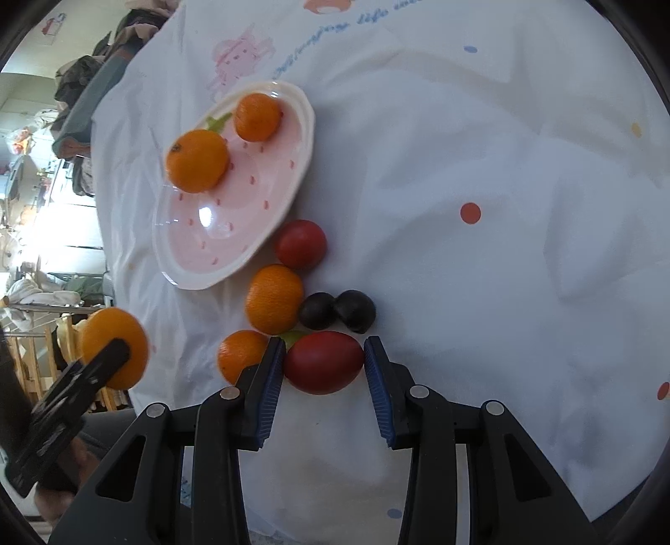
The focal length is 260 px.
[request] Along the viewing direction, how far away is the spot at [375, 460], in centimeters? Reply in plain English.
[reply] The estimated depth of the spot at [375, 460] from the camera is 12.0 cm.
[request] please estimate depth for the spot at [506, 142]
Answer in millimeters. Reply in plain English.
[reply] The estimated depth of the spot at [506, 142] from the camera is 101 mm.
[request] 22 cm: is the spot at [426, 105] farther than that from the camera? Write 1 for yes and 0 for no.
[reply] 0
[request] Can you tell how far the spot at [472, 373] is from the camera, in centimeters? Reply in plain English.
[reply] Relative to the camera, the spot at [472, 373] sits at a depth of 10.2 cm.
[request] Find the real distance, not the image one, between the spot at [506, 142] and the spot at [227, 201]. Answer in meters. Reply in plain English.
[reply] The spot at [227, 201] lies at a distance from the spot at [506, 142] of about 0.219 m.
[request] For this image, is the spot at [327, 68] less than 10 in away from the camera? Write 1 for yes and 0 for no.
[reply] 1
